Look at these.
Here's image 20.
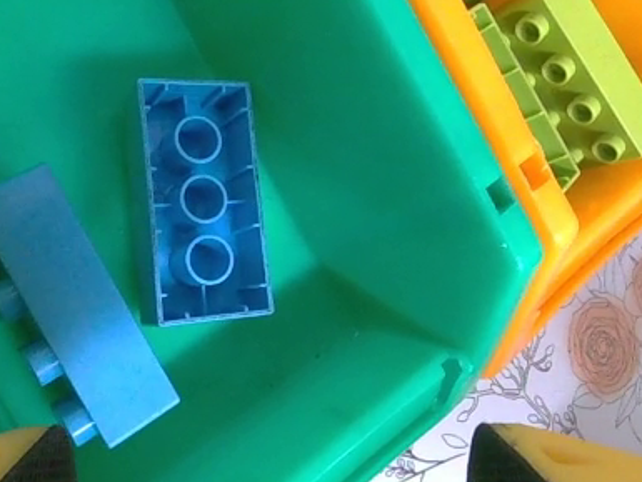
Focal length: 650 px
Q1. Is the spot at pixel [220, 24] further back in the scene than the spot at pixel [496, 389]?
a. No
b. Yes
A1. a. No

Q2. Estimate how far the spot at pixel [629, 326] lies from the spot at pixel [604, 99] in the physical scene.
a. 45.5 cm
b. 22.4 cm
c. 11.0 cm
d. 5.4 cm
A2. c. 11.0 cm

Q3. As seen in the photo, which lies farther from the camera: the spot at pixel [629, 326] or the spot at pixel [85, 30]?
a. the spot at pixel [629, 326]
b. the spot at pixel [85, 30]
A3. a. the spot at pixel [629, 326]

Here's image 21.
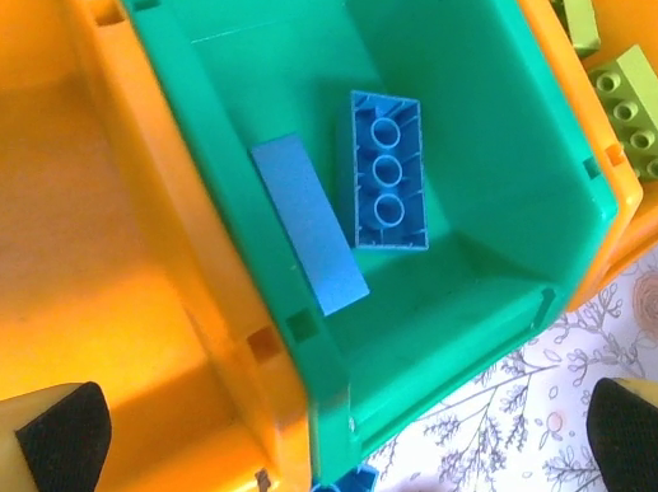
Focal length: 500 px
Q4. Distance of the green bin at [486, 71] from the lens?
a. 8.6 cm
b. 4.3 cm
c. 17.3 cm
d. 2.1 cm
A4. c. 17.3 cm

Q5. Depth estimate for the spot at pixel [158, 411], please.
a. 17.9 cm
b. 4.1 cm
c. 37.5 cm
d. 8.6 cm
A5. a. 17.9 cm

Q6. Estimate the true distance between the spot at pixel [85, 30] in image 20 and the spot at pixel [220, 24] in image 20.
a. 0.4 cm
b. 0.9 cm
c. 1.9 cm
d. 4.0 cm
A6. d. 4.0 cm

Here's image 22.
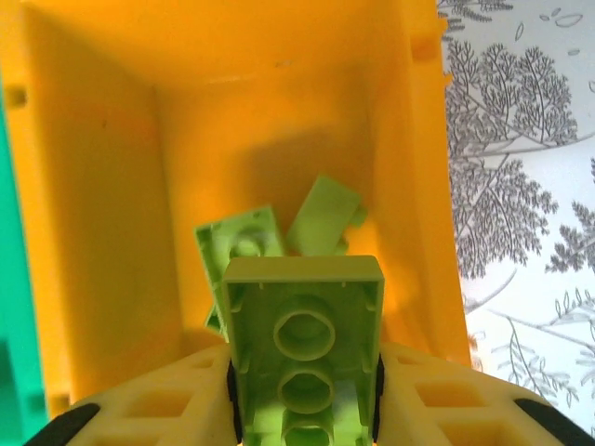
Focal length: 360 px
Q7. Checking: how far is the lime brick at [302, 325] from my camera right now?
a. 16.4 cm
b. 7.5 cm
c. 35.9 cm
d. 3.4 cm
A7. b. 7.5 cm

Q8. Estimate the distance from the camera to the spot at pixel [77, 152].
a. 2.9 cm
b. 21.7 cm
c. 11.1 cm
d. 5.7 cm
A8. c. 11.1 cm

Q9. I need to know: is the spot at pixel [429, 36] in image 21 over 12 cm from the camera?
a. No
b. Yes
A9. b. Yes

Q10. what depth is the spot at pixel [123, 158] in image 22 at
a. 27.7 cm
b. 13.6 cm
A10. b. 13.6 cm

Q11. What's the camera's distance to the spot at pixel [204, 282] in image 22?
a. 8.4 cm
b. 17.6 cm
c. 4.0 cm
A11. b. 17.6 cm

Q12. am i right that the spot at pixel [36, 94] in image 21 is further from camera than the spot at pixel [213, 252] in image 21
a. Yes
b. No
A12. a. Yes

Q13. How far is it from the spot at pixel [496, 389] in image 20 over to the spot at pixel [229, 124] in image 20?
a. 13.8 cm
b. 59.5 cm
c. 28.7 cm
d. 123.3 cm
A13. a. 13.8 cm

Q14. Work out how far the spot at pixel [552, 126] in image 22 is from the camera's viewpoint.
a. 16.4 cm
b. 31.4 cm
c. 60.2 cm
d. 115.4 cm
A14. a. 16.4 cm

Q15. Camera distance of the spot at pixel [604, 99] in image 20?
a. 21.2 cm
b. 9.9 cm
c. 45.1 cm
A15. a. 21.2 cm

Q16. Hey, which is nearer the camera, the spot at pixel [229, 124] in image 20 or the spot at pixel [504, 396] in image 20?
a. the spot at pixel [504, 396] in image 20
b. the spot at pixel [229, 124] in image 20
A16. b. the spot at pixel [229, 124] in image 20

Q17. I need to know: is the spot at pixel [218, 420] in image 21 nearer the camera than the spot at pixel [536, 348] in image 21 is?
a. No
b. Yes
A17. b. Yes

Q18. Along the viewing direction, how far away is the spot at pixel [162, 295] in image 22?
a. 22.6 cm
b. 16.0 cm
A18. b. 16.0 cm

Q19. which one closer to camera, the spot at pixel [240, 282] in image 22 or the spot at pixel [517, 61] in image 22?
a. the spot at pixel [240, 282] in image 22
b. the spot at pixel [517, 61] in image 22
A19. a. the spot at pixel [240, 282] in image 22

